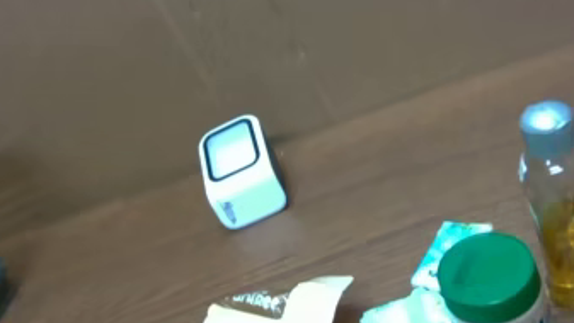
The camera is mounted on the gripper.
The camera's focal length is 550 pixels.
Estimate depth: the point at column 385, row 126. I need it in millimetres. 734 mm
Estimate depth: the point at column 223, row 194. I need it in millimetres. 670 mm
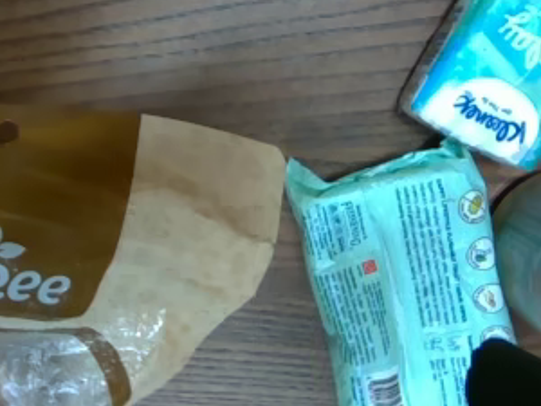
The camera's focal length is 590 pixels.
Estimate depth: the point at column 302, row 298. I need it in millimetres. 268 mm
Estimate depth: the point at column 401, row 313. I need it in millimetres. 247 mm
